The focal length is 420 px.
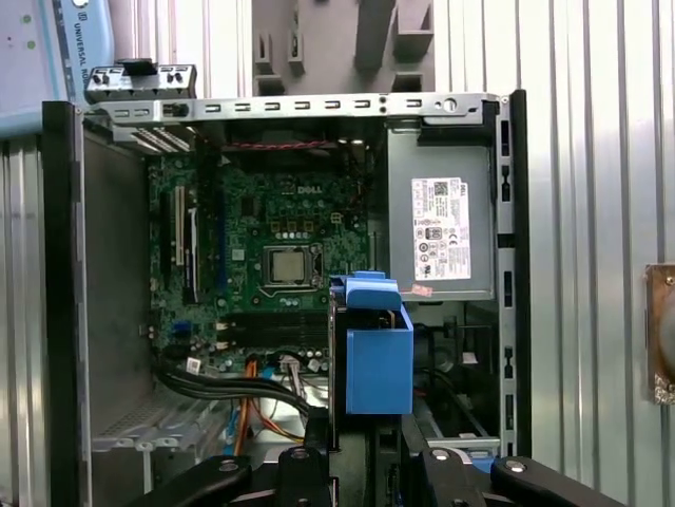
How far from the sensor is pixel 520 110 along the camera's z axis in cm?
30.3

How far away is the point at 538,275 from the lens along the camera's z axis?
1.558 feet

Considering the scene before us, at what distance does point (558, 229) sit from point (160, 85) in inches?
17.12

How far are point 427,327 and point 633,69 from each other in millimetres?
378

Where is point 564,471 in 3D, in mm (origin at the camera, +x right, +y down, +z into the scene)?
(262, 246, 476)

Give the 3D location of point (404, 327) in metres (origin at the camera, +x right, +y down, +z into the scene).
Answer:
(0.021, 0.022, 0.130)

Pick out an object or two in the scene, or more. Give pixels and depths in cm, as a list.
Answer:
- power supply (438, 238): 31.8 cm
- motherboard (275, 243): 46.0 cm

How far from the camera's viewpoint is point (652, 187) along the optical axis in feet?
1.55

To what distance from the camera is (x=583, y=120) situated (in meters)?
0.47

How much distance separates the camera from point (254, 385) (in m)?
0.40

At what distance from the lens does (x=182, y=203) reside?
44.6cm

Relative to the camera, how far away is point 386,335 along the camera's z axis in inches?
4.86

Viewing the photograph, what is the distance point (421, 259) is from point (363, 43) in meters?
0.24

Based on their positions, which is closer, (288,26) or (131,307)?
(131,307)

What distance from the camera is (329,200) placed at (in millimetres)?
458

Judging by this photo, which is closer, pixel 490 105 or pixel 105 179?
pixel 490 105

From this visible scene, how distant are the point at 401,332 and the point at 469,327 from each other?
21.4cm

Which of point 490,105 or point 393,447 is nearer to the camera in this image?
point 393,447
